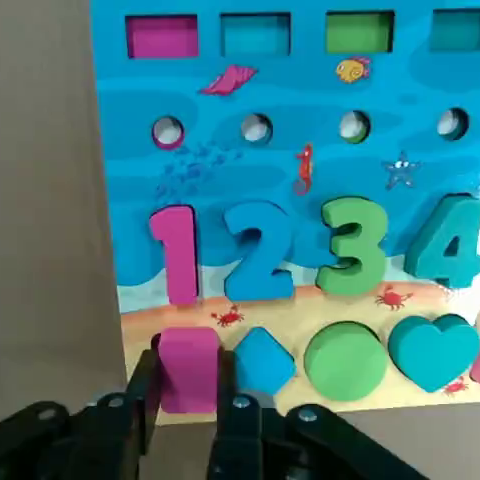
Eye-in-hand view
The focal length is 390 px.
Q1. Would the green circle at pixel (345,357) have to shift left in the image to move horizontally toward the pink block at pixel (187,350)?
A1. Yes

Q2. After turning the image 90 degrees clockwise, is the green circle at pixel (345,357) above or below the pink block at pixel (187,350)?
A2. Below

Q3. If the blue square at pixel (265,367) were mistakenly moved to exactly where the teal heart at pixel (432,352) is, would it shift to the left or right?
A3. Right

